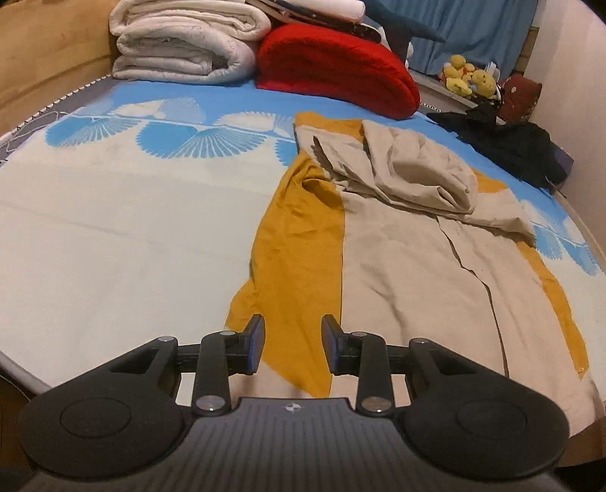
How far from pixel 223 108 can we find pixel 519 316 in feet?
2.550

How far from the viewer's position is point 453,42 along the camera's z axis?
145.5 cm

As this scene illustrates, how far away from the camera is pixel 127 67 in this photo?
2.428ft

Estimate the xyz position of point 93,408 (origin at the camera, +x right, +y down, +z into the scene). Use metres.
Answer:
(-0.048, 0.037, 0.046)

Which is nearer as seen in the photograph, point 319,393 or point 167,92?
point 319,393

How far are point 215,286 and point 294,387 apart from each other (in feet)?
0.423

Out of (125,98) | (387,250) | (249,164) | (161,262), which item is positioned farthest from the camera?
(125,98)

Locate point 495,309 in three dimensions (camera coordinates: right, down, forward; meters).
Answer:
(0.271, 0.077, 0.310)

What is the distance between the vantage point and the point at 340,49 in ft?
2.293

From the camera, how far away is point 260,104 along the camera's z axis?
70.6 cm

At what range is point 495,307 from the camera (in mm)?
313

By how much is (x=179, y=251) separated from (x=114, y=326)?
0.116 metres

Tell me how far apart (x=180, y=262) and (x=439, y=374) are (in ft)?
0.926

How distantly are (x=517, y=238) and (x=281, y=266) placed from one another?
537 mm

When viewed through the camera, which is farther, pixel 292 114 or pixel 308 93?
pixel 308 93

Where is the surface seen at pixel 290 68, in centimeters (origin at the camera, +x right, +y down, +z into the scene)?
(-2.0, -60.0, 77.9)

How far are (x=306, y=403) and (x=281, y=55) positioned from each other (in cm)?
94.2

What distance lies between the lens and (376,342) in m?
0.096

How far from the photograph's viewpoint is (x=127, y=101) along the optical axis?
606 millimetres

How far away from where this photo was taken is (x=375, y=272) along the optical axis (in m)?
0.324

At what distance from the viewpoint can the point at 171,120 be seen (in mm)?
552

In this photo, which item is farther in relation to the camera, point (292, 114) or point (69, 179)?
point (292, 114)

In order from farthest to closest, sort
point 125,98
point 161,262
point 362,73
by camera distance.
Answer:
point 362,73 > point 125,98 > point 161,262
